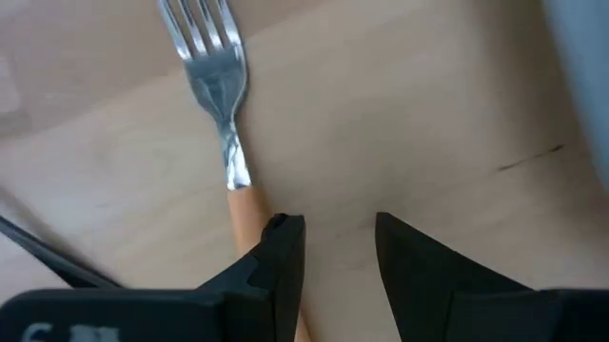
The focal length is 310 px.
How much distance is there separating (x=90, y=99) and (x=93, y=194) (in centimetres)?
4.1

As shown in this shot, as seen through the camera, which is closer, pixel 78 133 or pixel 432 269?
pixel 432 269

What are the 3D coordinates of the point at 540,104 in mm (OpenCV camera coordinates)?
(83, -25, 109)

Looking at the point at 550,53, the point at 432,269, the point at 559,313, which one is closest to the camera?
the point at 559,313

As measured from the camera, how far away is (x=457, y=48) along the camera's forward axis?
0.111m

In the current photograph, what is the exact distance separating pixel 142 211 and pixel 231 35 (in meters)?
0.083

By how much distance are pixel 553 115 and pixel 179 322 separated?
0.132 metres

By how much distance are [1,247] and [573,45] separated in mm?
230

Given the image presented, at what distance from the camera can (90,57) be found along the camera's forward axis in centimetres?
13.0

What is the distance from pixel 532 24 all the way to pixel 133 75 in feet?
0.504

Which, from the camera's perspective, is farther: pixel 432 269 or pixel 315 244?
pixel 315 244

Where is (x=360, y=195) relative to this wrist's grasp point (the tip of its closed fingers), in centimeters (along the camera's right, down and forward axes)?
(1.1, -1.1, 1.2)

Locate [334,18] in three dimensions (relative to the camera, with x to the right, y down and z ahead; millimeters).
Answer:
(10, -60, 117)

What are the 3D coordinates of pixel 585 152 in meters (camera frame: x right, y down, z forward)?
(0.099, -0.008, 0.108)

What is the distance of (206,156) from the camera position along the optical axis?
0.419ft

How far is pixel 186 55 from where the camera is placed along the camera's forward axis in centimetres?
11.9

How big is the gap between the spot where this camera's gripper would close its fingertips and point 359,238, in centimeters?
1.9

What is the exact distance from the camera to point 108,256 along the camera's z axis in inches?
5.34

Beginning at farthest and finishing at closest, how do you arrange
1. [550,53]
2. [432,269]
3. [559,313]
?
[550,53] > [432,269] > [559,313]

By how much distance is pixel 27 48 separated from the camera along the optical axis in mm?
132

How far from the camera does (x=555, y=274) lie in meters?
0.113

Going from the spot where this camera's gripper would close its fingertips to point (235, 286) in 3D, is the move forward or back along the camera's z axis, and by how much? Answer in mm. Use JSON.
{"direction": "back", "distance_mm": 52}

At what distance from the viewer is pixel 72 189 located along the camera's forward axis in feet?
0.443

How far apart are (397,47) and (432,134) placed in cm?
3.5

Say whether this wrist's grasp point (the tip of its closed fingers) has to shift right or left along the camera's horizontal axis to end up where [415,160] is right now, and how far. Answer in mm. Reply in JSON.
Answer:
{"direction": "right", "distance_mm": 31}

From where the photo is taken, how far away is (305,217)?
0.124 meters

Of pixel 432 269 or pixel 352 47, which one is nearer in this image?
pixel 432 269
